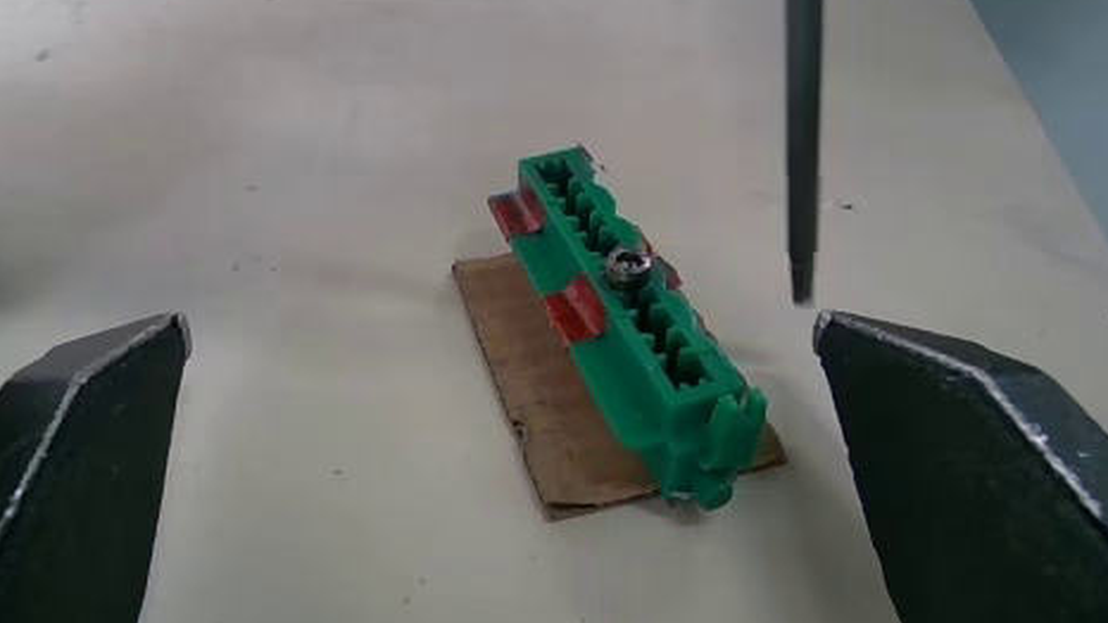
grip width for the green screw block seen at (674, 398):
13 mm
